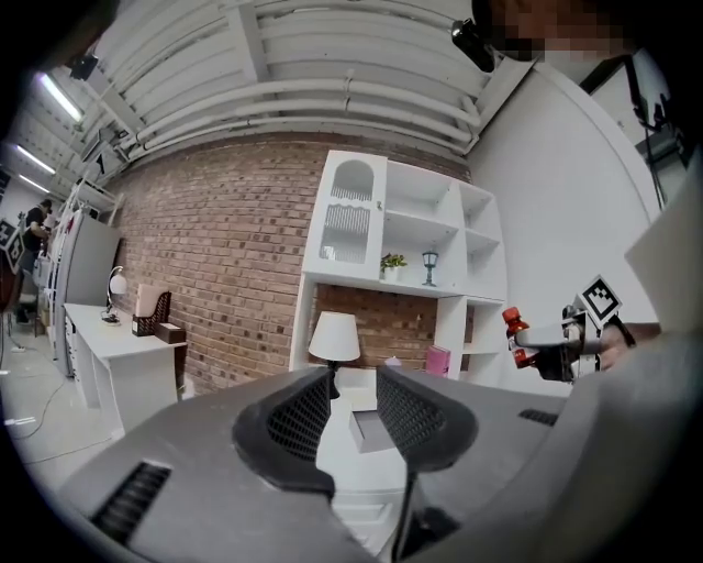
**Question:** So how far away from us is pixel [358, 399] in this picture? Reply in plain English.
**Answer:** Close to 50.3 cm.

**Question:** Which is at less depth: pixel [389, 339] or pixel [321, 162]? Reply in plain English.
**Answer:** Looks like pixel [389, 339].

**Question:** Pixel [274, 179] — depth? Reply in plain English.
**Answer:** It's roughly 102.0 cm from the lens.

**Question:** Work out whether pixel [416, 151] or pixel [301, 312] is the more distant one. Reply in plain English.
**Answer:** The farther one is pixel [416, 151].

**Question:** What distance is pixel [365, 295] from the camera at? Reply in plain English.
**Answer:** Approximately 93.7 cm.

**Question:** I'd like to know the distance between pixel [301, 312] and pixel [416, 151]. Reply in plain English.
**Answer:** Approximately 157.5 cm.

